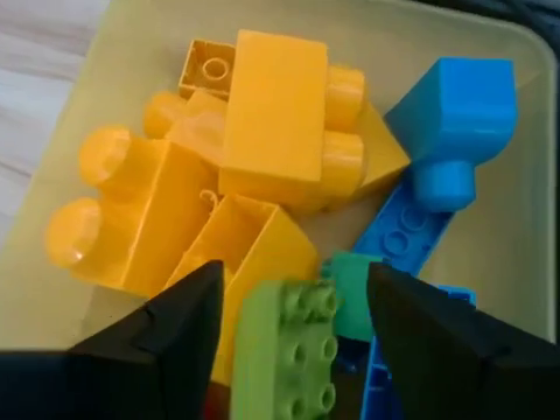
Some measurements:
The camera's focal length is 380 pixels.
Looking through the camera, the green brick near (x=285, y=338) is about 12.4 cm away.
In camera coordinates, the spot at pixel (x=406, y=195) has a depth of 19.5 cm.
The actual distance between the spot at pixel (x=406, y=195) and the green brick near (x=285, y=338) is close to 10.6 cm.
The spot at pixel (x=20, y=56) sits 21.5 cm from the camera.
